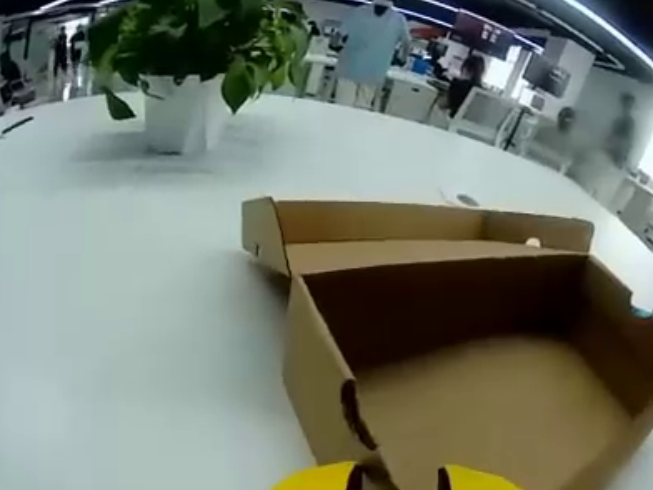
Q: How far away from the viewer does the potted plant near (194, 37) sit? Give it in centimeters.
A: 37.3
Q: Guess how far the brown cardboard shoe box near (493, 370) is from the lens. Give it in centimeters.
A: 22.7
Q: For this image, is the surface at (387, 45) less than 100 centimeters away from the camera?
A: nope
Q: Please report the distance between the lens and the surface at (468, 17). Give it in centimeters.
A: 249.8
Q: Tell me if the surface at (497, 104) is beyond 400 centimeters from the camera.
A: nope
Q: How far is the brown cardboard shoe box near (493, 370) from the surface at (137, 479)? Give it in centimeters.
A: 25.4
